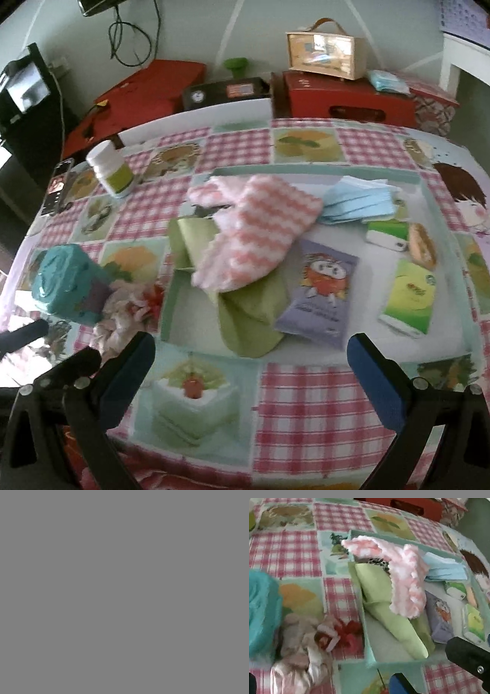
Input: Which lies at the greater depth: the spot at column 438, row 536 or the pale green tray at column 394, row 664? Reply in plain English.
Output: The spot at column 438, row 536 is further.
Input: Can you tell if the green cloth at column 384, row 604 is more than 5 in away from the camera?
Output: Yes.
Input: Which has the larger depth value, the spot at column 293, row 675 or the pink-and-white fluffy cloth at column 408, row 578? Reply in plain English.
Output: My answer is the pink-and-white fluffy cloth at column 408, row 578.
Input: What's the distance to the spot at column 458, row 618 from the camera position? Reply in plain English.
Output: Roughly 12.3 in from the viewpoint.
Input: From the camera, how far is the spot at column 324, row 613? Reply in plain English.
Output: Estimated at 8.9 in.
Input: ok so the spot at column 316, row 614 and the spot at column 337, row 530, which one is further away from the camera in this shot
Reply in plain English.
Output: Farther: the spot at column 337, row 530
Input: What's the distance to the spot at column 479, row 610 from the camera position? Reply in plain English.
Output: About 14.0 in from the camera.
